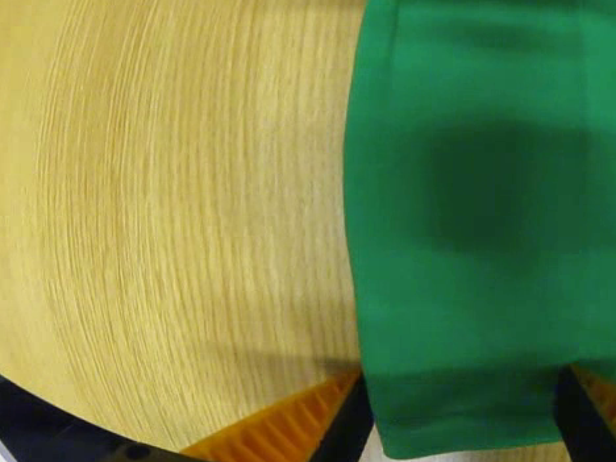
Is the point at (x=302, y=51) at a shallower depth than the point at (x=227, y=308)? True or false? True
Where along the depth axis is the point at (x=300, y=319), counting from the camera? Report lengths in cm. 14.8cm
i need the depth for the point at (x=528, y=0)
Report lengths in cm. 10.6cm
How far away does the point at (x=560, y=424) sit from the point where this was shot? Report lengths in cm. 11.3cm
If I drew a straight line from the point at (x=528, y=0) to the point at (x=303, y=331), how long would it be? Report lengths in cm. 15.2cm
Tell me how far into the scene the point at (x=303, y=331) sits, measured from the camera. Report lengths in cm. 14.8cm
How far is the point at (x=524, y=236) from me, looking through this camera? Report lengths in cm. 11.6cm
